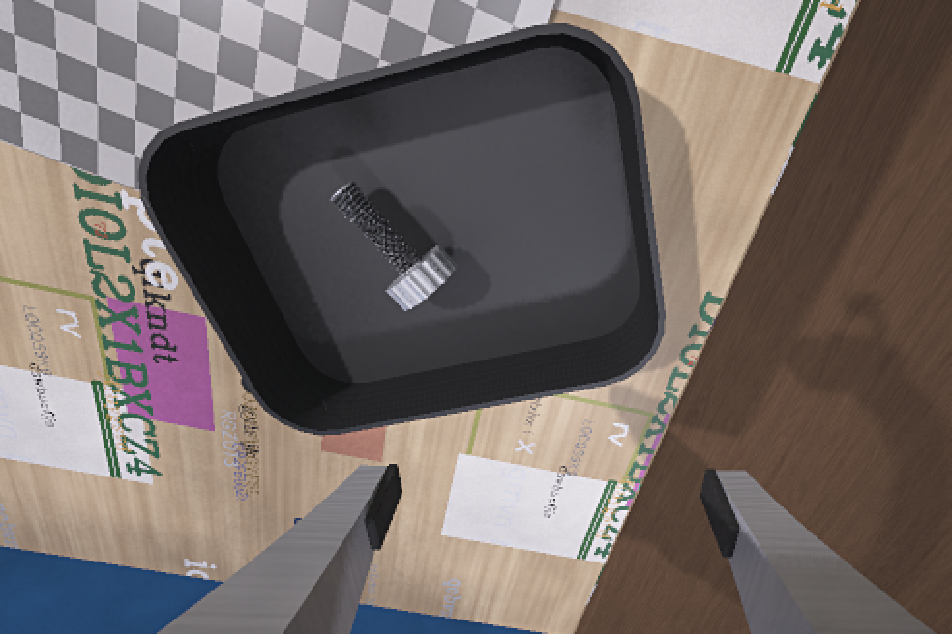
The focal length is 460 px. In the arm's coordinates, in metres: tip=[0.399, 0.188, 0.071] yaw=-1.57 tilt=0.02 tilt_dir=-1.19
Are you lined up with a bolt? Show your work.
Bolt: pixel (395, 250)
Going straight down, the gripper lands at: (546, 302)
Offset right in the picture ≈ -0.049 m
Offset up in the picture ≈ 0.025 m
Picture right, in the arm's axes = (cos(yaw), sin(yaw)) = (cos(-1.57), sin(-1.57)) = (0.001, -1.000)
Picture up, in the arm's axes = (-sin(yaw), cos(yaw)) = (1.000, 0.001)
Move = offset right × picture right + offset up × picture up = -0.049 × (0.001, -1.000) + 0.025 × (1.000, 0.001) = (0.025, 0.049) m
New position = tip + move = (0.399, 0.188) + (0.025, 0.049) = (0.424, 0.237) m
Distance to move = √(0.025² + 0.049²) = 0.055 m
Lined up (within 0.02 m)? 0.055 ≥ 0.02, so no
